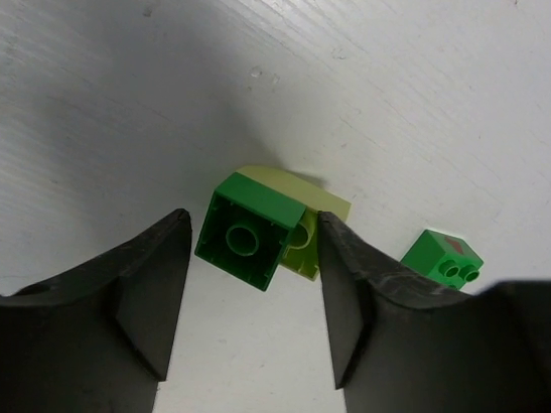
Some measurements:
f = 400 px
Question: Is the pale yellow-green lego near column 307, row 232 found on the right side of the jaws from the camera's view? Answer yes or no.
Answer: Yes.

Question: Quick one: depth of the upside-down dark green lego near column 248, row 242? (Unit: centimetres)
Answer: 14.3

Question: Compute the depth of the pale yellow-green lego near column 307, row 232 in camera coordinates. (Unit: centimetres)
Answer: 15.2

